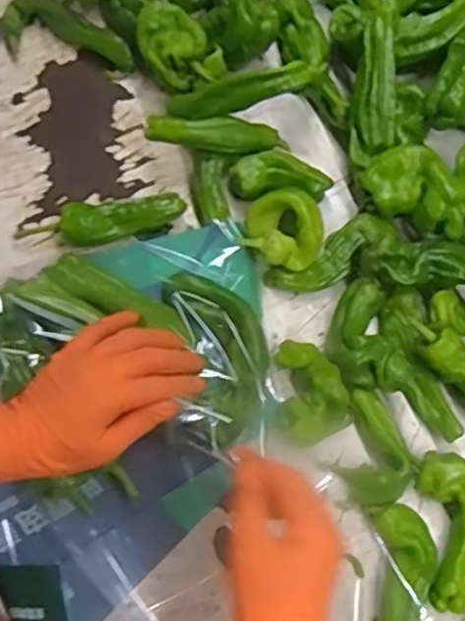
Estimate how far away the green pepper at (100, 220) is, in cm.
59.7
